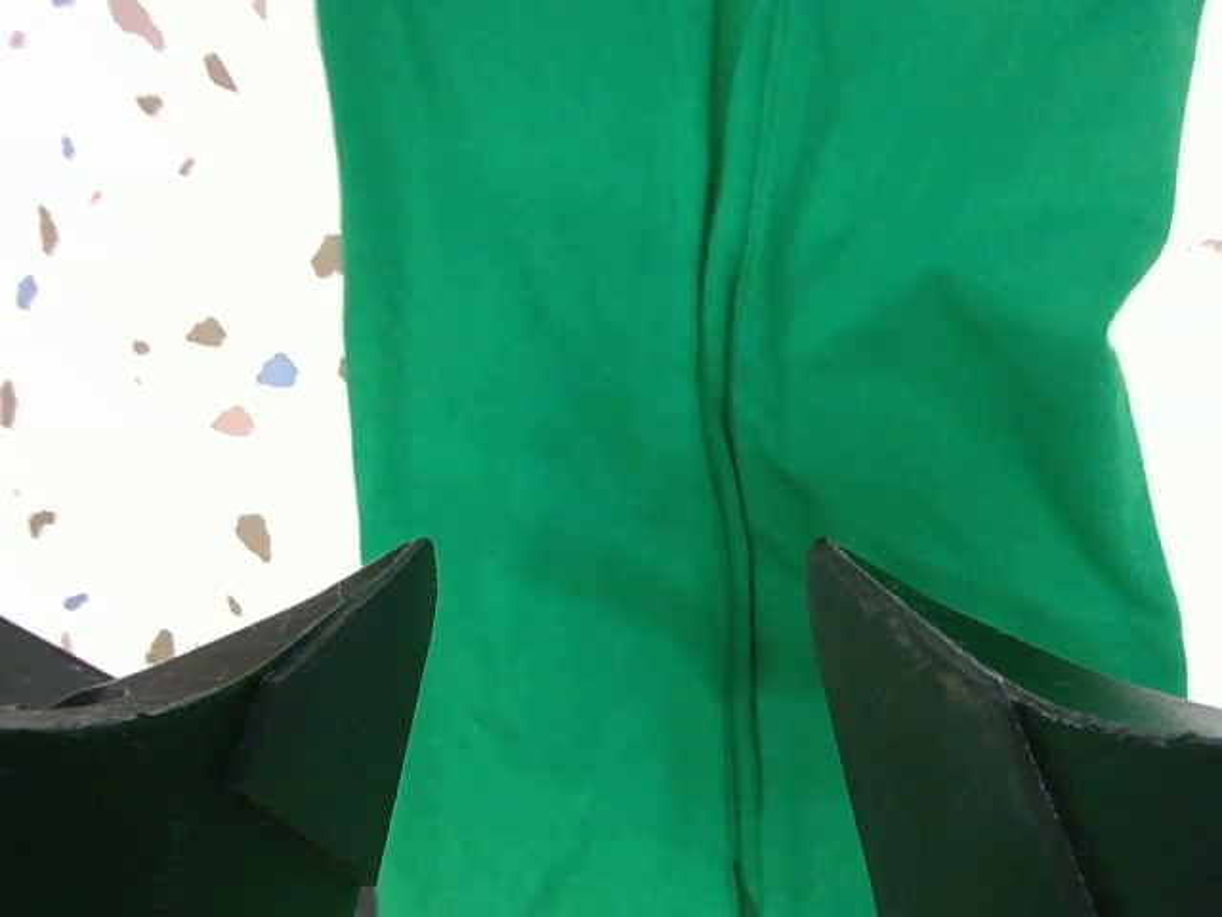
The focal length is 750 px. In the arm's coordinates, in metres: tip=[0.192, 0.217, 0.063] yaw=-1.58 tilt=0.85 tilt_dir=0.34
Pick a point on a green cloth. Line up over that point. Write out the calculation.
Green cloth: at (728, 281)
Spot straight below the gripper: (687, 525)
Error right in the image ≈ 0.010 m
Error up in the image ≈ 0.060 m
Image right, in the arm's axes = (cos(yaw), sin(yaw)) = (cos(-1.58), sin(-1.58)) = (-0.009, -1.000)
Image up, in the arm's axes = (-sin(yaw), cos(yaw)) = (1.000, -0.009)
Move = error right · image right + error up · image up = 0.010 · (-0.009, -1.000) + 0.060 · (1.000, -0.009) = (0.060, -0.011) m
Goal = tip + move = (0.192, 0.217) + (0.060, -0.011) = (0.252, 0.206) m
Distance to move = √(0.060² + (-0.011)²) = 0.061 m
Lined up before the move (within 0.02 m)? 0.061 ≥ 0.02, so no
